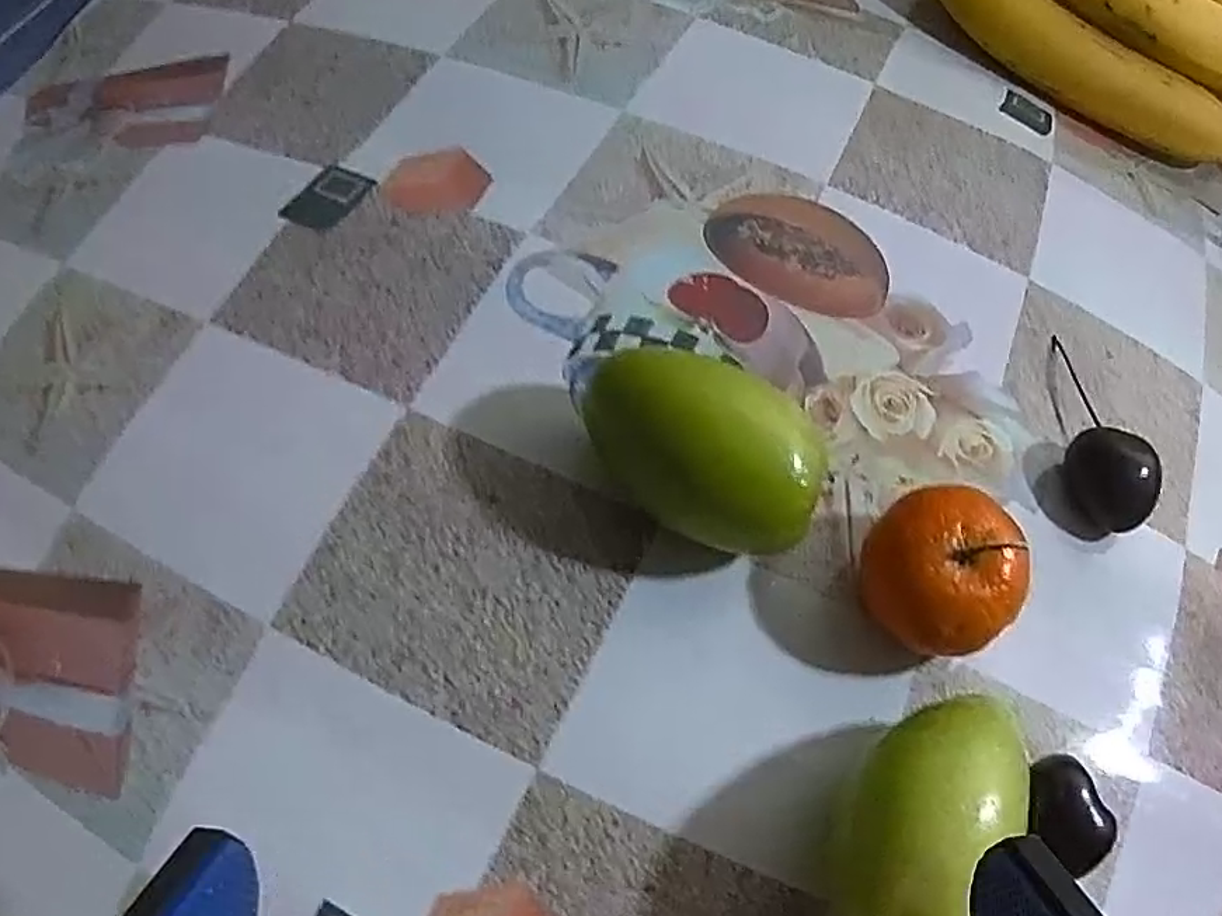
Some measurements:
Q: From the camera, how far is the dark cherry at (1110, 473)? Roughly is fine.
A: I'd estimate 0.19 m.
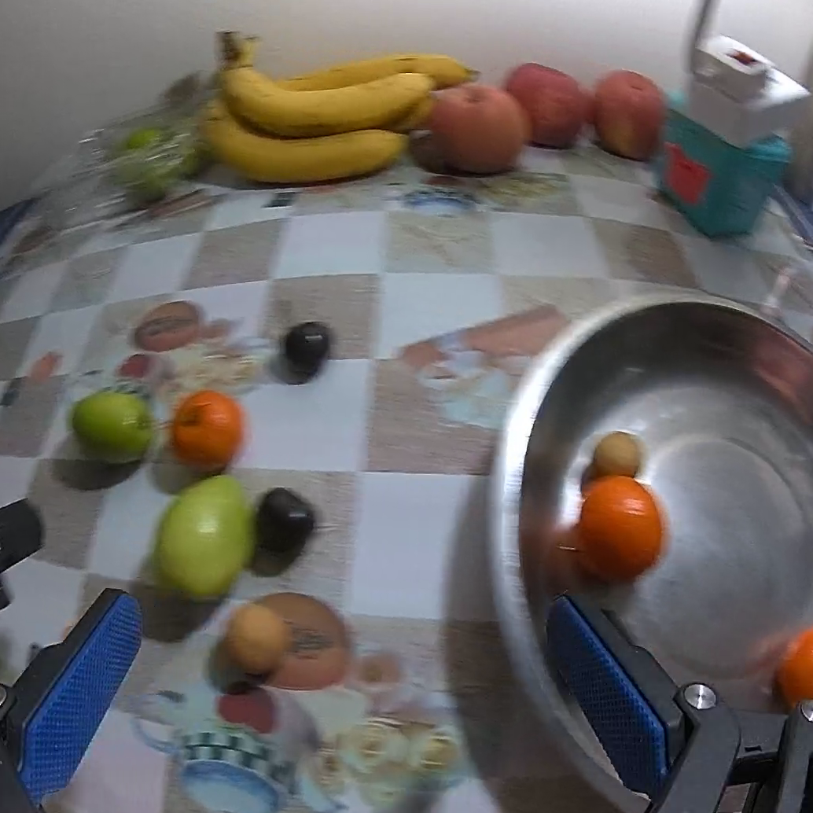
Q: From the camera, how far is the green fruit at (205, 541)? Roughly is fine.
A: I'd estimate 0.17 m.
